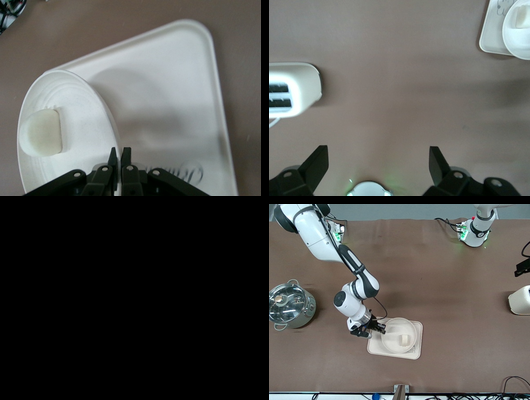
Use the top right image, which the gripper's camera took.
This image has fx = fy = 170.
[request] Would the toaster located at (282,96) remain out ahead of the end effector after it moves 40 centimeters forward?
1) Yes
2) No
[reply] 2) No
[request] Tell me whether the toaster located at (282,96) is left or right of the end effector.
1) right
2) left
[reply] 2) left
